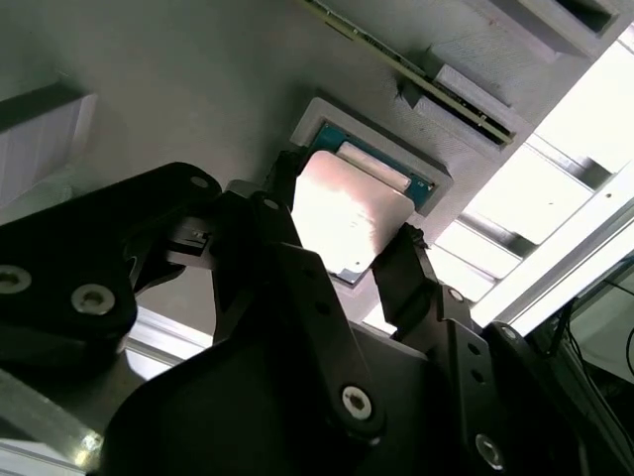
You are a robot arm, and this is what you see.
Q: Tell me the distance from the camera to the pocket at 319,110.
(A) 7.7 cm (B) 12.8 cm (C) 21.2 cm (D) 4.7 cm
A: B
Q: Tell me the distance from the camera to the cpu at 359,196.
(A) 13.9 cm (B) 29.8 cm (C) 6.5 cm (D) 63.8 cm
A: A
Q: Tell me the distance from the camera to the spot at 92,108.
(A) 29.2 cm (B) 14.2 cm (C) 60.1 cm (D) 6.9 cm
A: B
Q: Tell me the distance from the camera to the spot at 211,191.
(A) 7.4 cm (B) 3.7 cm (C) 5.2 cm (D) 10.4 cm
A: D
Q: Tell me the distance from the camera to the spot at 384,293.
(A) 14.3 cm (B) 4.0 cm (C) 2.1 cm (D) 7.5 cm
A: A
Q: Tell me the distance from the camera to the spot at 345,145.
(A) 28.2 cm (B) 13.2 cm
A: B
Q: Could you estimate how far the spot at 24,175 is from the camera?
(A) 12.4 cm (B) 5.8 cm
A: A
